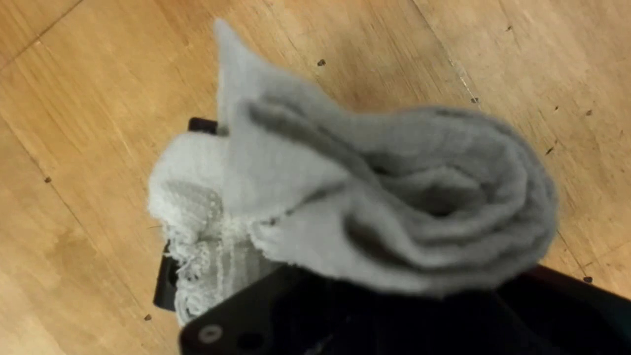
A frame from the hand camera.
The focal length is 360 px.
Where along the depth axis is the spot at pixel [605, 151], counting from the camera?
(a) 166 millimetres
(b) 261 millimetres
(b) 261 millimetres

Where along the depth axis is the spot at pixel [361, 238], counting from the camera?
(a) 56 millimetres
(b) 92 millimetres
(b) 92 millimetres

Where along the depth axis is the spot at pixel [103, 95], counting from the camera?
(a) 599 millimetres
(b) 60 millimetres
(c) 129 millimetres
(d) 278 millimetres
(d) 278 millimetres

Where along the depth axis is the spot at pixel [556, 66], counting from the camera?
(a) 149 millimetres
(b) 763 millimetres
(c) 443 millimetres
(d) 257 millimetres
(d) 257 millimetres

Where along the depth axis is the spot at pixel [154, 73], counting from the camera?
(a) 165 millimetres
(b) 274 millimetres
(b) 274 millimetres

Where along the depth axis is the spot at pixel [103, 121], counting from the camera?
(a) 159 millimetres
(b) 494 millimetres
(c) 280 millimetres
(c) 280 millimetres

